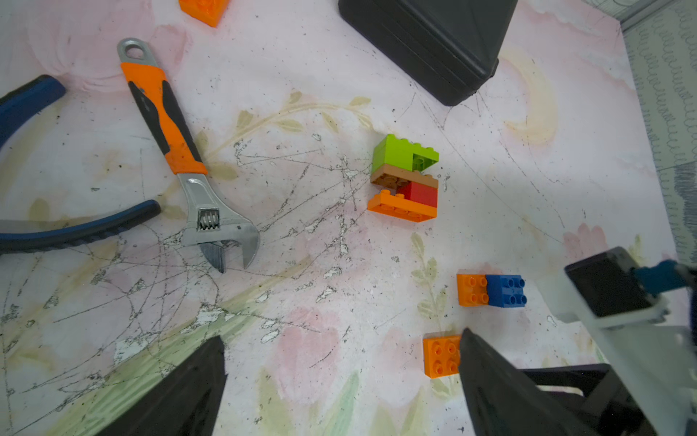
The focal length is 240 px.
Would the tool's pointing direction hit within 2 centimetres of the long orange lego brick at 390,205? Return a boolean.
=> false
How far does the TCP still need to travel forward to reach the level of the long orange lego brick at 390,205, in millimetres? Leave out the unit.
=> 147
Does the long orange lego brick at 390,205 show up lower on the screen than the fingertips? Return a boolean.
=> false
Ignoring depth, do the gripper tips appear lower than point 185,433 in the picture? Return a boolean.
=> false
